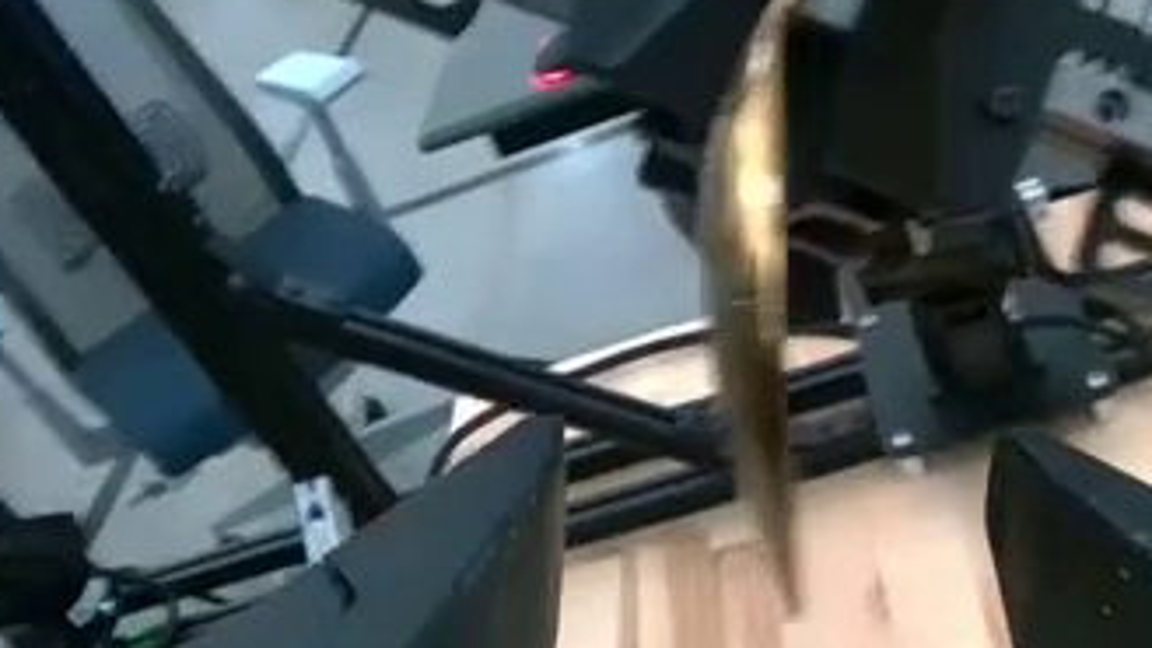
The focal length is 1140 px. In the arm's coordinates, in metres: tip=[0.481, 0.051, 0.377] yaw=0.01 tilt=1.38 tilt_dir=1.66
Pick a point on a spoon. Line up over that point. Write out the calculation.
Spoon: at (765, 313)
Going straight down, the gripper lands: below the picture
Error right in the picture ≈ -0.001 m
Error up in the picture ≈ 0.027 m
Picture right, in the arm's axes = (cos(yaw), sin(yaw)) = (cos(0.01), sin(0.01)) = (1.000, 0.010)
Picture up, in the arm's axes = (-sin(yaw), cos(yaw)) = (-0.010, 1.000)
Move = error right × picture right + error up × picture up = -0.001 × (1.000, 0.010) + 0.027 × (-0.010, 1.000) = (-0.001, 0.027) m
Target = tip + move = (0.481, 0.051) + (-0.001, 0.027) = (0.480, 0.078) m
Distance to move = √((-0.001)² + 0.027²) = 0.027 m
Already lined up (within 0.02 m)? 0.027 ≥ 0.02, so no
